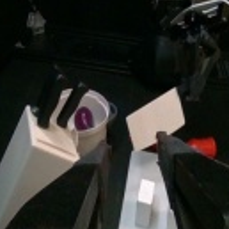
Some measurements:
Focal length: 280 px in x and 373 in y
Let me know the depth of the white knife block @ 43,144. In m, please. 0.328
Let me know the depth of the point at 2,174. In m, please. 0.362
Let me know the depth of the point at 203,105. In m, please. 0.685
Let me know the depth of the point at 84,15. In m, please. 0.956
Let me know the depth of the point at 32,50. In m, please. 0.828
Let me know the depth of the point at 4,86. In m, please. 0.695
